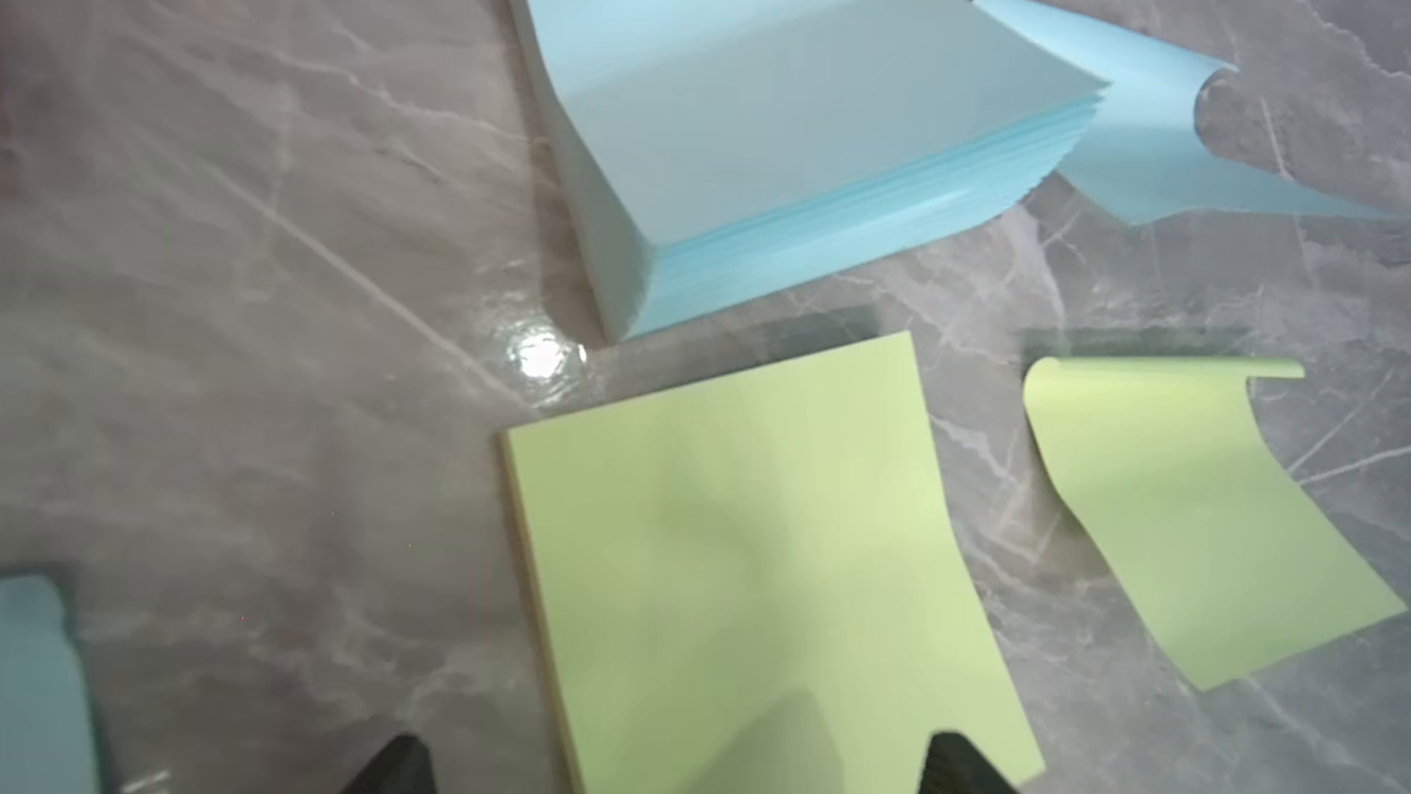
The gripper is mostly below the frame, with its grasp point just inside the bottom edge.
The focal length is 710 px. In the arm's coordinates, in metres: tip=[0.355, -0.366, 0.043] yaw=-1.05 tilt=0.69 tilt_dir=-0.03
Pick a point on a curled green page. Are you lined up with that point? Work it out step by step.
Curled green page: at (1195, 517)
Spot straight below the gripper: (650, 739)
Error right in the picture ~ 0.127 m
Error up in the picture ~ 0.026 m
Picture right, in the arm's axes = (cos(yaw), sin(yaw)) = (cos(-1.05), sin(-1.05)) = (0.498, -0.867)
Picture up, in the arm's axes = (-sin(yaw), cos(yaw)) = (0.867, 0.498)
Move = error right * picture right + error up * picture up = 0.127 * (0.498, -0.867) + 0.026 * (0.867, 0.498) = (0.086, -0.097) m
Target = tip + move = (0.355, -0.366) + (0.086, -0.097) = (0.441, -0.463) m
Distance to move = sqrt(0.086**2 + (-0.097)**2) = 0.130 m
Lined up (within 0.02 m)? 0.130 >= 0.02, so no
